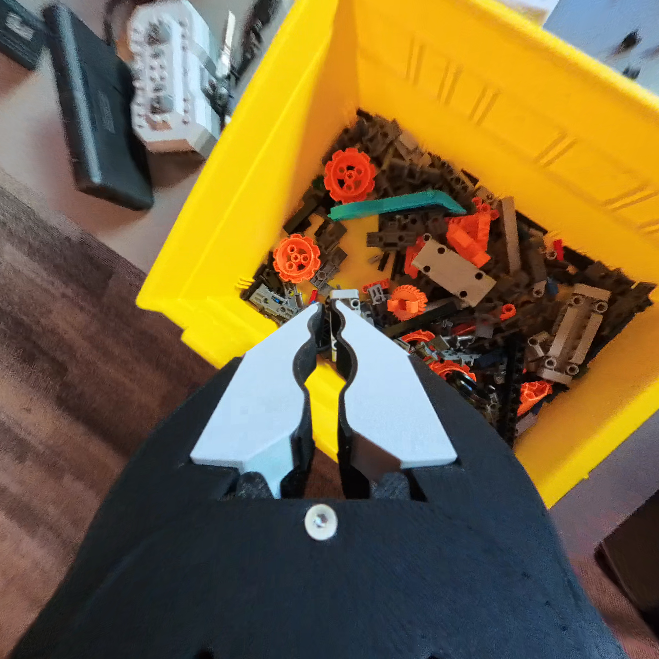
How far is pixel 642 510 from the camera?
1.025 ft

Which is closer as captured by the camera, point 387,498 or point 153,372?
point 387,498

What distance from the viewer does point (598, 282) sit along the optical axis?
0.201 meters

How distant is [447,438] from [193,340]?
0.144 metres

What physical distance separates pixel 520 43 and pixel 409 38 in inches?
2.30

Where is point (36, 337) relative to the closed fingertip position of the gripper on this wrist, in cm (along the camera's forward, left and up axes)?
(103.9, 126.1, -4.8)

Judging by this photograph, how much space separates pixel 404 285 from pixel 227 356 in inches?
5.33

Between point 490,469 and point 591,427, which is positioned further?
point 591,427

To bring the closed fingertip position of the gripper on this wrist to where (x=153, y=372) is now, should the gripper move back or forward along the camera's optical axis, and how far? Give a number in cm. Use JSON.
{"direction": "forward", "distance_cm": 96.4}

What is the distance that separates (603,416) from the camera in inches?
7.13

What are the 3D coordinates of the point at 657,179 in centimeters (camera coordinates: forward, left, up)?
(13.2, -15.6, 7.1)

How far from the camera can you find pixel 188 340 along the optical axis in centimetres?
16.1

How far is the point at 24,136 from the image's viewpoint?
0.279 meters

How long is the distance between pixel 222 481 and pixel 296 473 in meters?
0.142

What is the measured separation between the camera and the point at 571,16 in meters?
0.195

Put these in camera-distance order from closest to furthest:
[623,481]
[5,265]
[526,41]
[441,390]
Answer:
[441,390], [526,41], [623,481], [5,265]

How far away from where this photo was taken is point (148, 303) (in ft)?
0.539

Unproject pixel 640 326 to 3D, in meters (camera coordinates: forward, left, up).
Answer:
(0.195, -0.220, 0.002)

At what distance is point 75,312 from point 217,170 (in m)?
1.406

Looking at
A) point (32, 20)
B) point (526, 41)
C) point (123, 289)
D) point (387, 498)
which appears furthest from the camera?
point (123, 289)

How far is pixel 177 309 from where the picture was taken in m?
0.176

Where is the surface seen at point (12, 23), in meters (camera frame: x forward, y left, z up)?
(0.240, 0.275, 0.266)

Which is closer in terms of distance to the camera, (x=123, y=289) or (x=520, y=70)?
(x=520, y=70)

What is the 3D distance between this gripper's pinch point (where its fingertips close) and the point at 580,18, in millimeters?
273

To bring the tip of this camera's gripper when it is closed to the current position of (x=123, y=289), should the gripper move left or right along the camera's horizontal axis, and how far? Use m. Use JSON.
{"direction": "left", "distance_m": 0.814}

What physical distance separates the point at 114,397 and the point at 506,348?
1.437 meters

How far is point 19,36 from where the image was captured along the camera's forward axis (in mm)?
247
